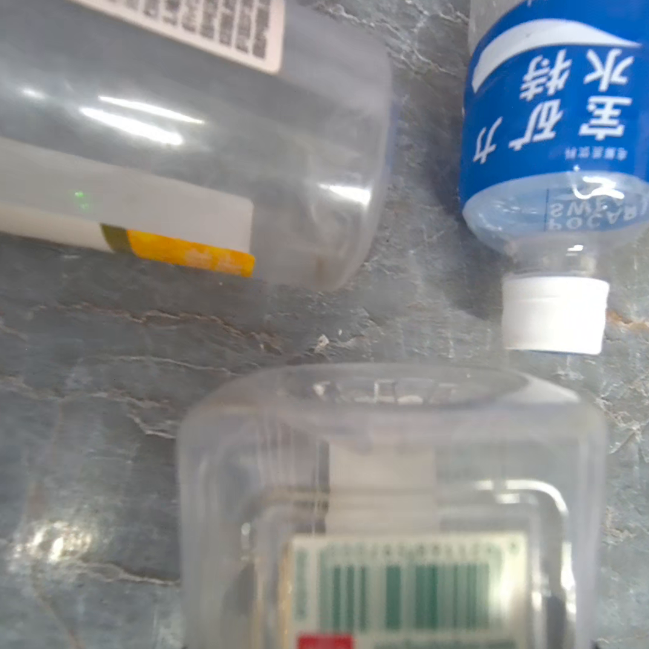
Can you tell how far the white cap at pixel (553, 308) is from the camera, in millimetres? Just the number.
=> 120
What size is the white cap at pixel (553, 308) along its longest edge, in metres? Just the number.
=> 0.03
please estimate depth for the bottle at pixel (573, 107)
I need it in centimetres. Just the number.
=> 10
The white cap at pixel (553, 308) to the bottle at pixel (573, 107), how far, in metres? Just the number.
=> 0.05
